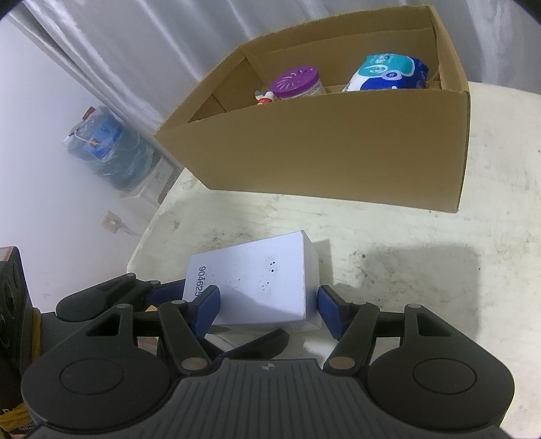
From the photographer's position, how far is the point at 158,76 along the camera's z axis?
0.58m

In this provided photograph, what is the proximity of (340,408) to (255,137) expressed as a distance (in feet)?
0.65

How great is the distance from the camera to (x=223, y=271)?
0.16m

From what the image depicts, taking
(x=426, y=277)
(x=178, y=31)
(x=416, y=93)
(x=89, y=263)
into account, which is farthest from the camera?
(x=89, y=263)

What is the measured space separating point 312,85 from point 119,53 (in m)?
0.65

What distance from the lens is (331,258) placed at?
7.98 inches

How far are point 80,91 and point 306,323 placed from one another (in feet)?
3.97

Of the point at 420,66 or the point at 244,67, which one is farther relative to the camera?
the point at 244,67

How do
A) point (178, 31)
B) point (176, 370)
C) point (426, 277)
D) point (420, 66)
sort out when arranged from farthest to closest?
point (178, 31) → point (420, 66) → point (426, 277) → point (176, 370)

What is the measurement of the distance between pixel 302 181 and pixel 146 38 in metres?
0.61

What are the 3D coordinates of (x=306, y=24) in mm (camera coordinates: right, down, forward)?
(58, -286, 263)

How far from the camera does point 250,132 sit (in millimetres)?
197

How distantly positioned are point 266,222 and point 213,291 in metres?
0.14

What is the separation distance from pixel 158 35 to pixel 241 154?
51.6cm

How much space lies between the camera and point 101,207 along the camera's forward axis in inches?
41.29

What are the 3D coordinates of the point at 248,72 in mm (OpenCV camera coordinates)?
(-27, -260, 361)

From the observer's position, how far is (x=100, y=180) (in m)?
1.01

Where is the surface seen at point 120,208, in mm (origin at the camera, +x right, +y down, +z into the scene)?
(-735, -100, 1138)

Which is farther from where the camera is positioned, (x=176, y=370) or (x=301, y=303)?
(x=301, y=303)

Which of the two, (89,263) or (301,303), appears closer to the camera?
(301,303)

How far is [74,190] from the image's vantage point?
36.08 inches

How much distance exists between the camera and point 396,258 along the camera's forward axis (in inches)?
6.86

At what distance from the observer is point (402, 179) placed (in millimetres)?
165
